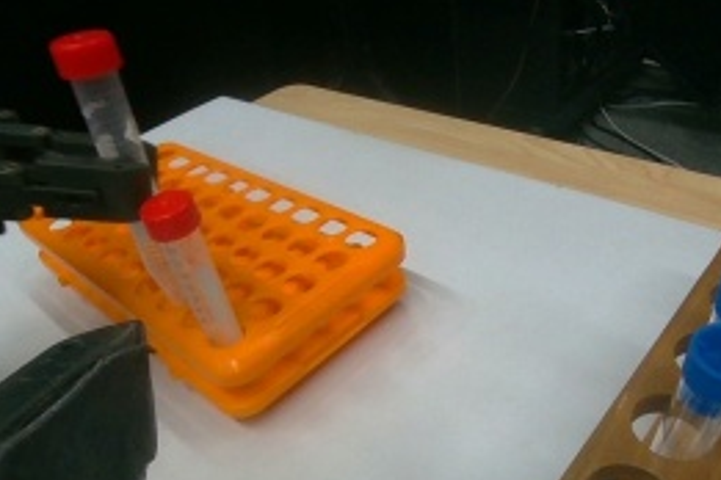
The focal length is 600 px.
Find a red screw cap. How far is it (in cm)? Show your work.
Pixel: (84, 53)
Edge pixels: (57, 64), (115, 44)
Span in the image = sqrt((115 - 57)^2 + (64 - 44)^2) = 61 px
Actual span: about 1.9 cm
Distance from the camera = focal length * actual span / span in the image = 600 * 1.9 / 61 = 18.7 cm
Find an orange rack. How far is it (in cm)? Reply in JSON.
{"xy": [308, 260], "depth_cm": 31.1}
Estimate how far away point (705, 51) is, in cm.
152.7
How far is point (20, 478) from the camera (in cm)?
6.0
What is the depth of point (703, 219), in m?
0.405
